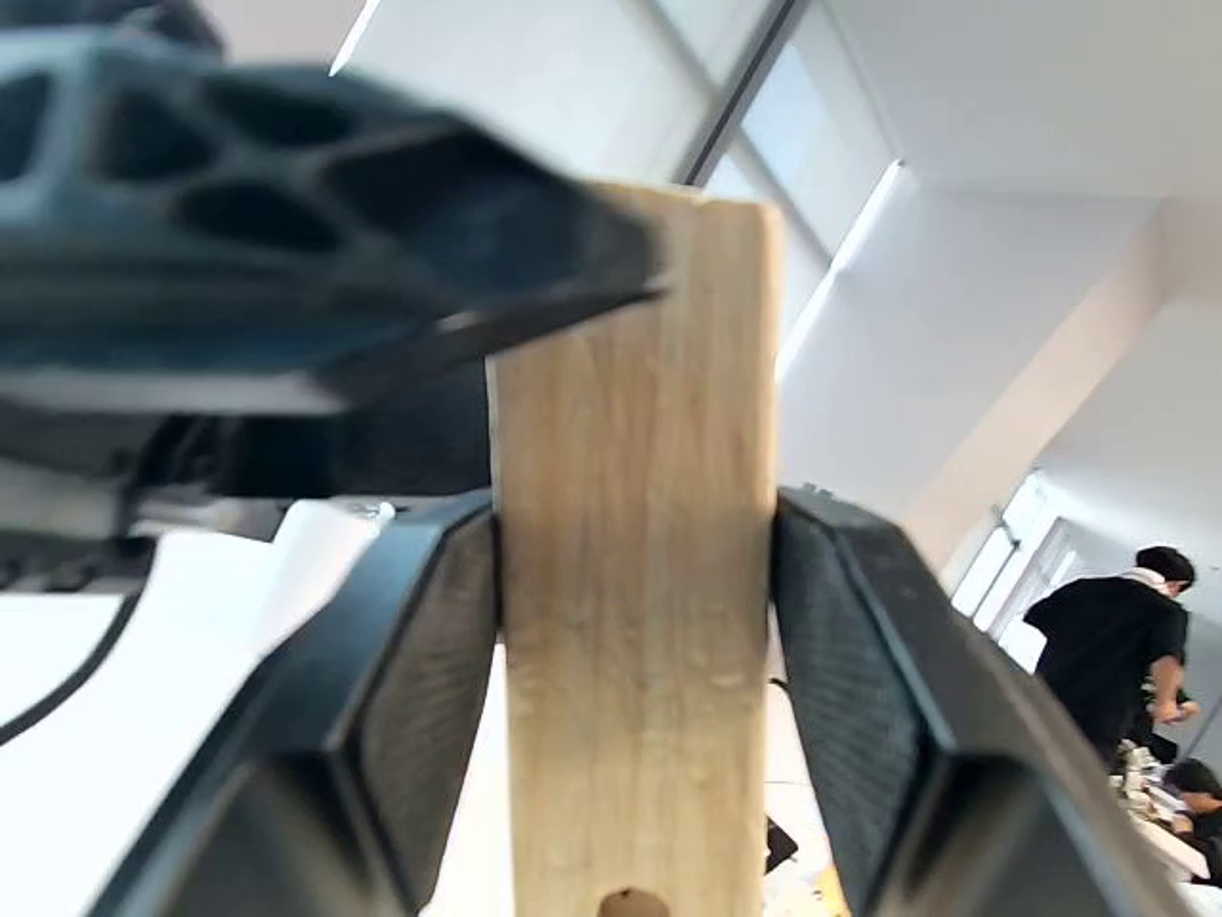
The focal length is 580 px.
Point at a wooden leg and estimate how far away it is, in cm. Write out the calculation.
Pixel: (634, 421)
Edge pixels: (503, 550), (767, 557)
Size in the image = sqrt((767 - 503)^2 + (557 - 550)^2) = 264 px
Actual size ≈ 4.0 cm
Depth = focal length * actual size / size in the image = 580 * 4.0 / 264 = 8.8 cm
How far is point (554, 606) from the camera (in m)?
0.087
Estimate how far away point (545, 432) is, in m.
0.085
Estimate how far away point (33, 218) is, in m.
0.051
